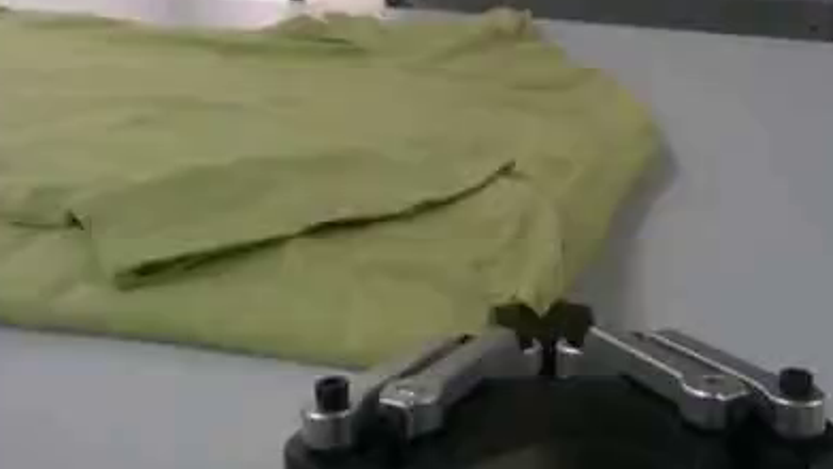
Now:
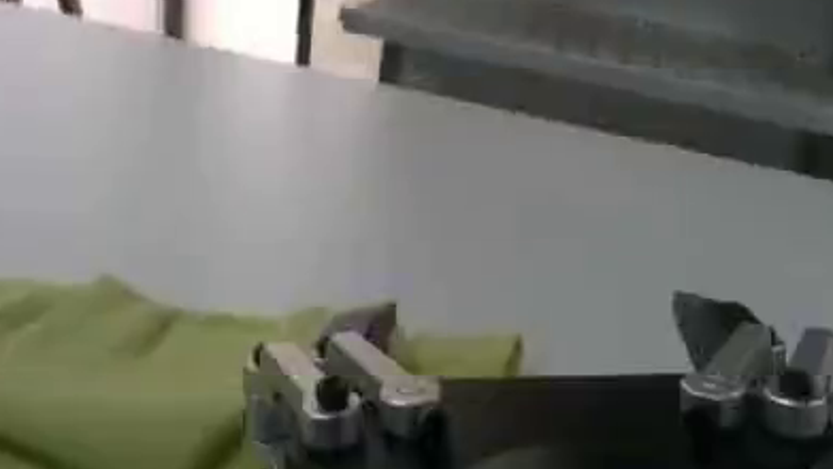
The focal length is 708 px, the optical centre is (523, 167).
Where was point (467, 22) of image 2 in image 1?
out of view
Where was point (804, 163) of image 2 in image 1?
out of view
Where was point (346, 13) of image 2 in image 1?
out of view
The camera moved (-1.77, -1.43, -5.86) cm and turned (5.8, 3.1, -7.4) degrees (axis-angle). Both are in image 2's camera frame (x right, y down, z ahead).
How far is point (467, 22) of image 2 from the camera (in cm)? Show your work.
Same point in image 1: out of view, so can't triangulate
Estimated depth ≈ 122.9 cm
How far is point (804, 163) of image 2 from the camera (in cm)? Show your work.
Same point in image 1: out of view, so can't triangulate
Estimated depth ≈ 147.6 cm
